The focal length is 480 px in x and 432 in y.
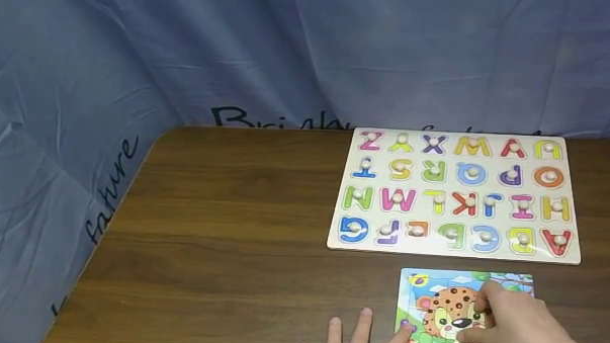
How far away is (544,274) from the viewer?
0.490 m

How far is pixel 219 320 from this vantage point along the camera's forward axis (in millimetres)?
537

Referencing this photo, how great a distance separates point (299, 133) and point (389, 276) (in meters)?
0.290

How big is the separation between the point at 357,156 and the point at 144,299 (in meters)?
0.323

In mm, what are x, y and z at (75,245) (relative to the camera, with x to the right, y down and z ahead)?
(-261, 99, 614)

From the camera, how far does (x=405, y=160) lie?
63.8 centimetres

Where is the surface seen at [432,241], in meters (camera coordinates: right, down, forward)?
(0.150, 0.092, 0.543)

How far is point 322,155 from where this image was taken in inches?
26.75

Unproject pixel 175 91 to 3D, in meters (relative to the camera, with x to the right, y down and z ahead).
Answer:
(-0.169, -0.116, 0.713)

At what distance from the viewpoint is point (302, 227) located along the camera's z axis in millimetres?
601

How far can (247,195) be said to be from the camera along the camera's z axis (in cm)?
65.3

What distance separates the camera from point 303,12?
539mm

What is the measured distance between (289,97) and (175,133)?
192mm

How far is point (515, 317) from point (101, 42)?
1.916 ft

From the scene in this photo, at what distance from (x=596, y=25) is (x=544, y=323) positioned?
0.359 meters

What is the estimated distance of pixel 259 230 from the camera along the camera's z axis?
2.004 feet

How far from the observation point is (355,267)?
54.6cm
